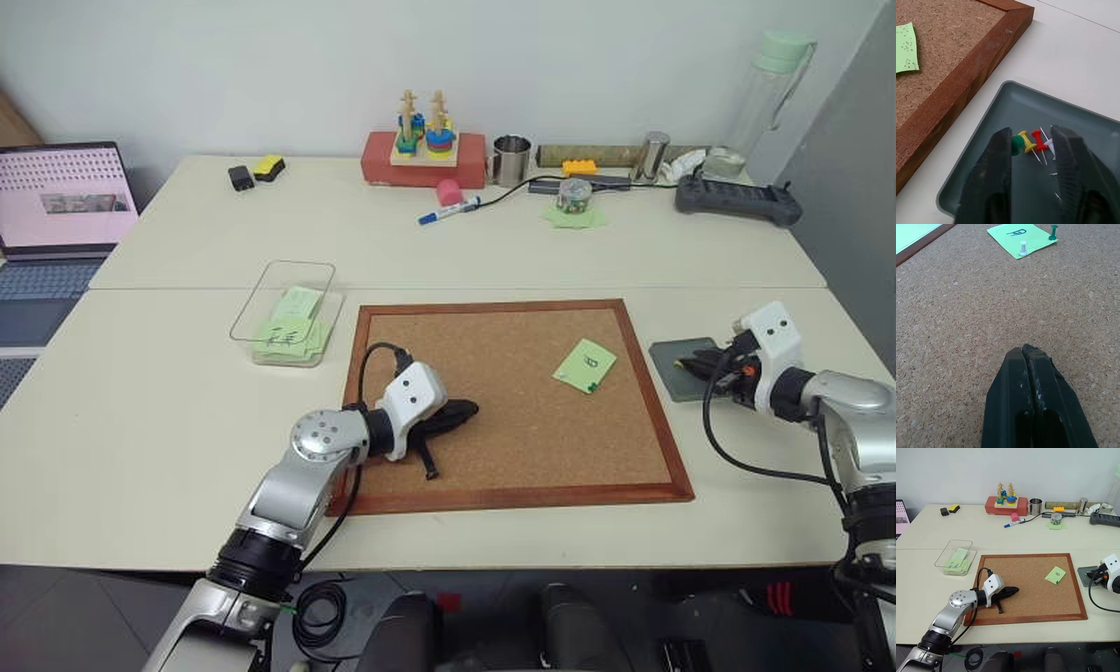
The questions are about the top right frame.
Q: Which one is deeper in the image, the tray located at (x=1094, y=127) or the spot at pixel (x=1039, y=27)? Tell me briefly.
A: the spot at pixel (x=1039, y=27)
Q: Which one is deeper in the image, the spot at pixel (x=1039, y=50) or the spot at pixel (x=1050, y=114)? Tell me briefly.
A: the spot at pixel (x=1039, y=50)
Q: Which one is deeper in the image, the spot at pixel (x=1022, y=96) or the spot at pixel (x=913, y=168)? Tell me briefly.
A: the spot at pixel (x=1022, y=96)
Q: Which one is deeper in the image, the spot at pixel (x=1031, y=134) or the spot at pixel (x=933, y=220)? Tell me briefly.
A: the spot at pixel (x=1031, y=134)
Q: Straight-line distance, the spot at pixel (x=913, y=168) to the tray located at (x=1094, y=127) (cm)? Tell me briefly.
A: About 11.8 cm, straight-line.
